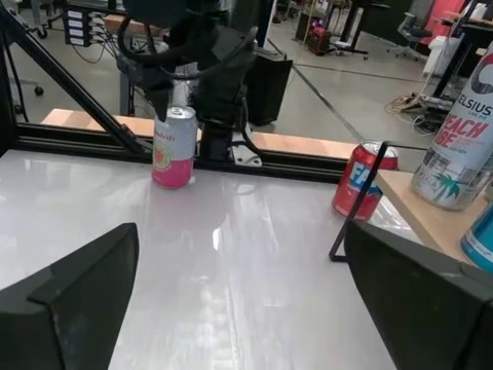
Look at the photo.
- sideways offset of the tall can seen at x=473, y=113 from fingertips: 21.3cm to the right
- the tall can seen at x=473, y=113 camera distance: 28.1cm
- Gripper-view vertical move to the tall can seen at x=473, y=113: Up
